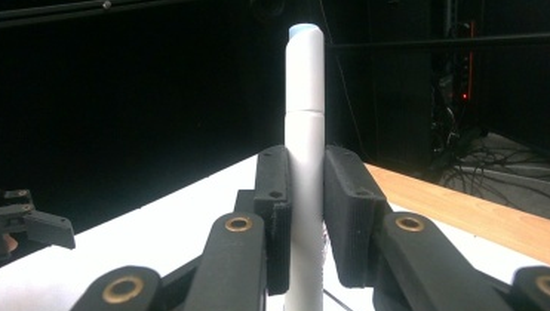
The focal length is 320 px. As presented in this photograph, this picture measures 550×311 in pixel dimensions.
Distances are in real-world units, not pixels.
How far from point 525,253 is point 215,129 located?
886 millimetres

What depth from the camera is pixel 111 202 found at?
35.59 inches

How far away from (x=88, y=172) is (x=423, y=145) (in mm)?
1443

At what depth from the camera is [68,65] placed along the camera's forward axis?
2.585ft

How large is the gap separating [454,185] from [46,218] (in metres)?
1.756

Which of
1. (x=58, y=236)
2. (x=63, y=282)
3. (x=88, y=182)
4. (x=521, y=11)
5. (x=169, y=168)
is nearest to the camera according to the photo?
(x=58, y=236)

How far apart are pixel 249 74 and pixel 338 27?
22.21 inches

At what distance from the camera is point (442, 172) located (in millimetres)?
1733

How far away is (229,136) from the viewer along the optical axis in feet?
3.610

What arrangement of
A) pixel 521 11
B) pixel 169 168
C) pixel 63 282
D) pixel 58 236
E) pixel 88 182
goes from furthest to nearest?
pixel 521 11 > pixel 169 168 > pixel 88 182 > pixel 63 282 > pixel 58 236

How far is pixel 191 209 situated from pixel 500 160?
1.850m

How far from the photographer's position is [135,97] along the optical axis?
2.947 ft

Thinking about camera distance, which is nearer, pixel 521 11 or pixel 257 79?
pixel 257 79

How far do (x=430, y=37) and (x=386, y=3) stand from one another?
0.831ft

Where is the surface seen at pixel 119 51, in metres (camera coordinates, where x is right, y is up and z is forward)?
(-0.418, 0.281, 0.853)

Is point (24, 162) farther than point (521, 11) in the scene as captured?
No

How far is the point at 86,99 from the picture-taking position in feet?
2.696

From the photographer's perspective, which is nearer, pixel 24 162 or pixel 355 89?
pixel 24 162

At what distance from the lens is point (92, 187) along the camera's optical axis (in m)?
0.865

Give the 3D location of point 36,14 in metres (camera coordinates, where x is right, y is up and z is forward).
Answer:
(-0.505, 0.300, 0.667)

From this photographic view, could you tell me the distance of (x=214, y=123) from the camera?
3.475 ft

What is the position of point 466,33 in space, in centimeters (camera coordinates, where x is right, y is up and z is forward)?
(97.8, 62.7, 164.3)

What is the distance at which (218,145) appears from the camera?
1.081m
